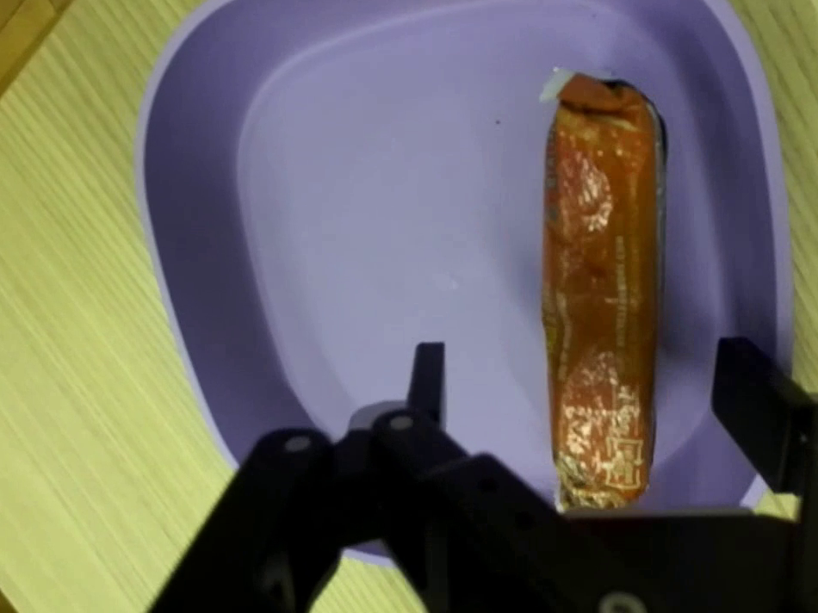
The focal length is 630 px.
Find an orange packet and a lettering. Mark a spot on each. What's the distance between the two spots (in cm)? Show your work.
Orange packet: at (601, 285), depth ≈ 16.0 cm
Lettering: at (625, 423), depth ≈ 17.1 cm
Offset in the image plane ≈ 3.8 cm
Depth offset = 17.1 − 16.0 = 1.1 cm
Distance = √(offset in the image plane² + depth offset²) = √(3.8² + 1.1²) = 4.0 cm
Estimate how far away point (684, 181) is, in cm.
17.0
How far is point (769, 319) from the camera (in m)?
0.151
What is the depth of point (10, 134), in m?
0.248
